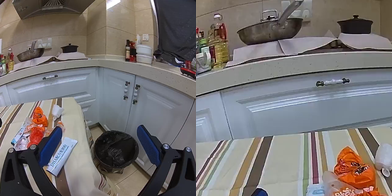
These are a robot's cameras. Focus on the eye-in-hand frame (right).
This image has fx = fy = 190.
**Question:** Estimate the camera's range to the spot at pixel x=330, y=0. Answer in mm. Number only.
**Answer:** 1113

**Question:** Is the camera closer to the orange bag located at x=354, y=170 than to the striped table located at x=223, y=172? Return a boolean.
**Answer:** True

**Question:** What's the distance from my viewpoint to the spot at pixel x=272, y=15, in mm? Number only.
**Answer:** 847

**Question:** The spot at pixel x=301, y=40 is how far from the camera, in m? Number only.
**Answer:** 0.736

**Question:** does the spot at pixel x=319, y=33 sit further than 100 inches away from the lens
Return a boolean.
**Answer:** False

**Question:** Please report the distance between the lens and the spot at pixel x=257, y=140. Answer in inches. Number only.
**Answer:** 22.1

